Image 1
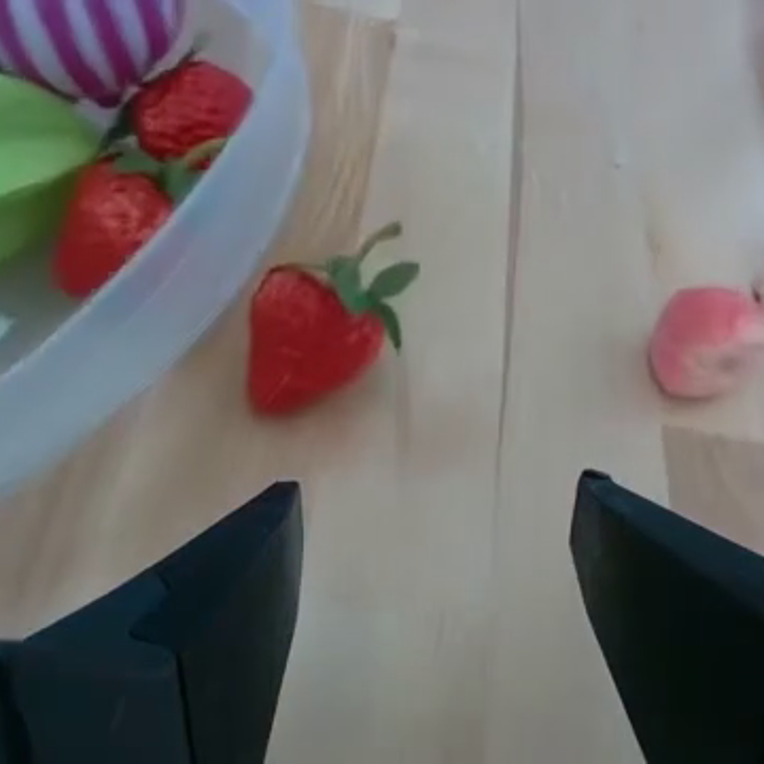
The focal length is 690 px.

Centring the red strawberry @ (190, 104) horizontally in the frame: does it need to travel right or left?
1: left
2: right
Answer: 2
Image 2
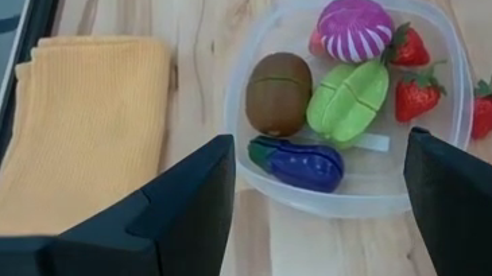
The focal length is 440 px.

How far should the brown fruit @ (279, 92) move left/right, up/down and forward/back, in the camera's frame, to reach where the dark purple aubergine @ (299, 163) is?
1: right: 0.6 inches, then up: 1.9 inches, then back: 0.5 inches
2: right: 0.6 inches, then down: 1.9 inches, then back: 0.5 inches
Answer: 2
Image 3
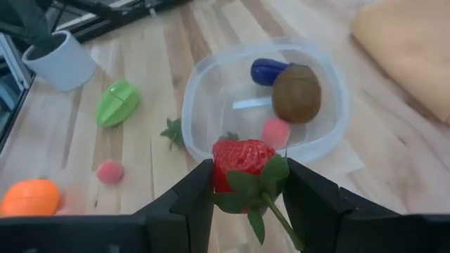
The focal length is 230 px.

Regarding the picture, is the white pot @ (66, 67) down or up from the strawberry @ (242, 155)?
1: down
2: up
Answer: 2
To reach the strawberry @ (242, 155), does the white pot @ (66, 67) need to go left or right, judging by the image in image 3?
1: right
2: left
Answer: 1
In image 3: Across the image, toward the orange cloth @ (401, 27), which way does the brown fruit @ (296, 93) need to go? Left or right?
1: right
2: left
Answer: 1
